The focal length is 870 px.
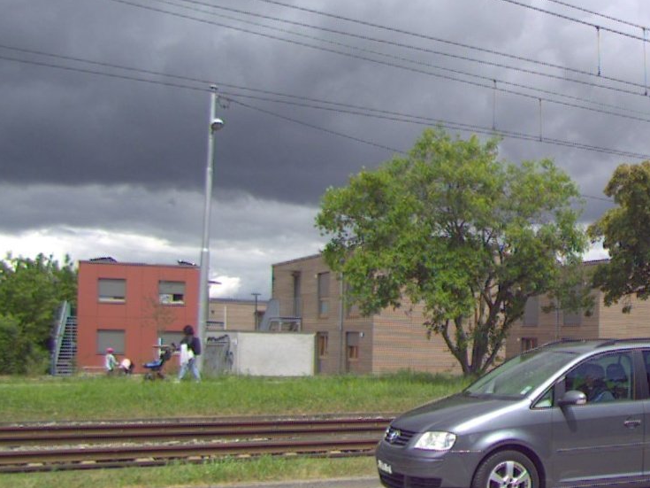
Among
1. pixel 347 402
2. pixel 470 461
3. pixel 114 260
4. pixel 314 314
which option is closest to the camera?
pixel 470 461

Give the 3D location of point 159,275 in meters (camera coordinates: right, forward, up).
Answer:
(-8.82, 52.31, -1.82)

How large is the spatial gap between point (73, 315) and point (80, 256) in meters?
3.31

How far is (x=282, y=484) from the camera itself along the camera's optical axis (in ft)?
30.4

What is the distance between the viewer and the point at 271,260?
175ft

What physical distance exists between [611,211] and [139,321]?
120 feet

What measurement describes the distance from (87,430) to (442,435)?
838cm

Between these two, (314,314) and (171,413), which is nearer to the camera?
(171,413)

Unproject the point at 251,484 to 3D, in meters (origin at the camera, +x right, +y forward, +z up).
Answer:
(-0.74, 9.22, -2.37)

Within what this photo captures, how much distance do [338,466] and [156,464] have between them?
239 centimetres

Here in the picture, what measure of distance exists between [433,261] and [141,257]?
35573mm

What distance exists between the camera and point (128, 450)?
1251 cm

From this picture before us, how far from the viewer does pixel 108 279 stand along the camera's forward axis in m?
55.4

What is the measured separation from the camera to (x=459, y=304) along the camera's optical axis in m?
22.2

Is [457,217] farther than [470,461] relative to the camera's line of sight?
Yes

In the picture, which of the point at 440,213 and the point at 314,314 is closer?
the point at 440,213

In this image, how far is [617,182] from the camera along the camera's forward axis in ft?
76.1

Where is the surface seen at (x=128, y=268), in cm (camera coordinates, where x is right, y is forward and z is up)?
(-1104, 5550, -152)

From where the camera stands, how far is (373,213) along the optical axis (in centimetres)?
2297

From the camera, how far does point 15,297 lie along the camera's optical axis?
48.8 m

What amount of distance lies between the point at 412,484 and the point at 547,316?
40353 millimetres

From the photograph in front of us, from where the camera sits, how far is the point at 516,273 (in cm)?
2400

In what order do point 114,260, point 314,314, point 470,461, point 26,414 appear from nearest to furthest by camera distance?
point 470,461, point 26,414, point 314,314, point 114,260
